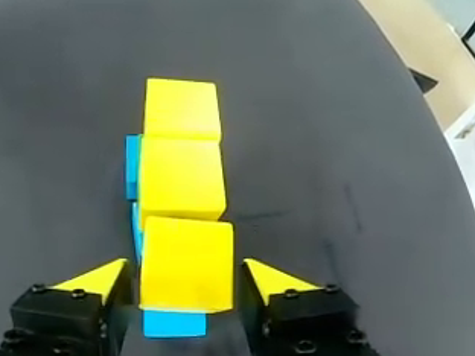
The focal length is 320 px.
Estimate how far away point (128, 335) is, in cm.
15.5
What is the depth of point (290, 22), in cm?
34.0
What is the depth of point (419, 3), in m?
2.642
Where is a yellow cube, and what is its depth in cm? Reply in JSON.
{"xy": [189, 256], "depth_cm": 10.6}
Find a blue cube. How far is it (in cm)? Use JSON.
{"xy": [162, 324], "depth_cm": 13.7}
